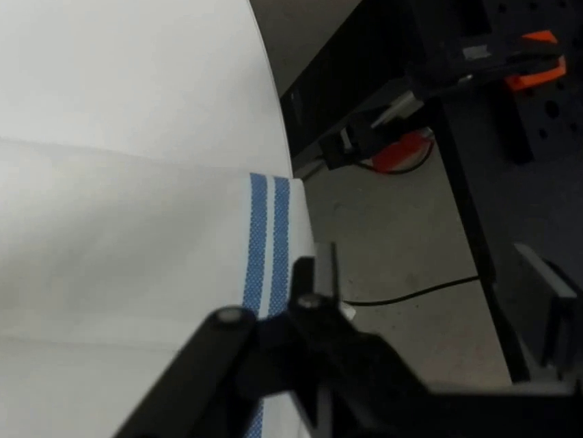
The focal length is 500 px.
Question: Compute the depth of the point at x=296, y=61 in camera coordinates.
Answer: 1160 mm

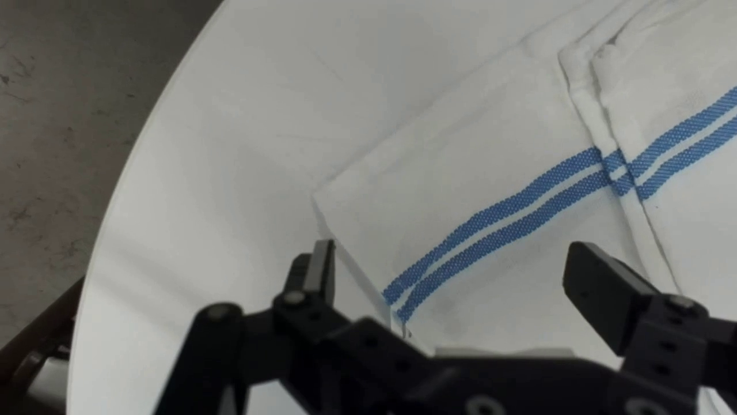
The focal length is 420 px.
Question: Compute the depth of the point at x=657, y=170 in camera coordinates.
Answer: 215 mm

